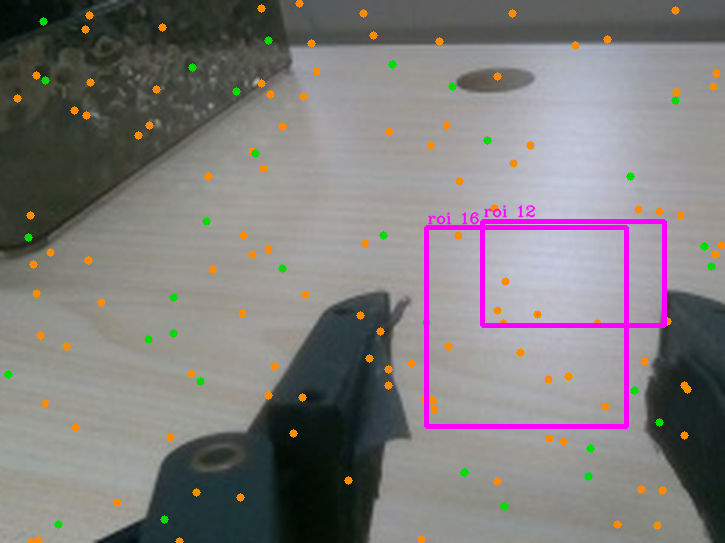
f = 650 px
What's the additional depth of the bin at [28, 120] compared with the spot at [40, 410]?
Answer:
My estimate is 7.9 cm.
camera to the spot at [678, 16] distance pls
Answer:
Maybe 140.4 cm.
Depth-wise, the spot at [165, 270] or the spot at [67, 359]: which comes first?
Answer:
Looks like the spot at [67, 359].
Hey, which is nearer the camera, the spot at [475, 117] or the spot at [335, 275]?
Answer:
Closer: the spot at [335, 275]
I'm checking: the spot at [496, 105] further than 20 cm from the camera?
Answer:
yep
